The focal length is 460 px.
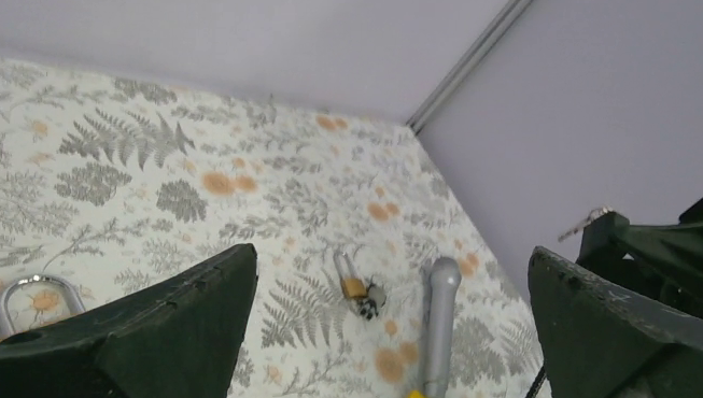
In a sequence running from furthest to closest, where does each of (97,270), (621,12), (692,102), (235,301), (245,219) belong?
(621,12)
(692,102)
(245,219)
(97,270)
(235,301)

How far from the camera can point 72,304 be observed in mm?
422

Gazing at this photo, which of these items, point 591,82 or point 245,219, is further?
point 591,82

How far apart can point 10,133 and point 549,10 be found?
831 mm

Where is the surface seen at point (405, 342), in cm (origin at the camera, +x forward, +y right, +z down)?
(60.6, 7.2, 18.9)

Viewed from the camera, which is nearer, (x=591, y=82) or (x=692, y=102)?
(x=692, y=102)

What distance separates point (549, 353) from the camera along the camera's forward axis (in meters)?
0.125

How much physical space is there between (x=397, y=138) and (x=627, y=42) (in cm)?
45.3

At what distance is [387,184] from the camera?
2.718ft

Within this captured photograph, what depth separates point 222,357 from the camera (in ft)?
0.409

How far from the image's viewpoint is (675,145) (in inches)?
26.40

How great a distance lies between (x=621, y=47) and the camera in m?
0.729

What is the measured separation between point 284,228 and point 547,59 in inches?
22.63

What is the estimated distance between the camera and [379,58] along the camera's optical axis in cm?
83.4

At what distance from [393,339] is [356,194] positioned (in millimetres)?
253

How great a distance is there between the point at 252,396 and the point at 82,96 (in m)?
0.410

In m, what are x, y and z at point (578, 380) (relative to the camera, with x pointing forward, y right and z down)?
(0.104, 0.054, 0.043)

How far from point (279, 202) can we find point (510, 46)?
55.8 cm

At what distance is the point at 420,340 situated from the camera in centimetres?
62.2

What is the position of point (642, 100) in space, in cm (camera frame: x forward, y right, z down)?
(70.5, 47.1, -16.0)

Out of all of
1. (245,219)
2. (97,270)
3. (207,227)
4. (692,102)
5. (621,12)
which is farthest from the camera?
(621,12)

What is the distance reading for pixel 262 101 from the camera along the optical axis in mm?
787

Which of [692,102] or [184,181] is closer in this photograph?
[184,181]
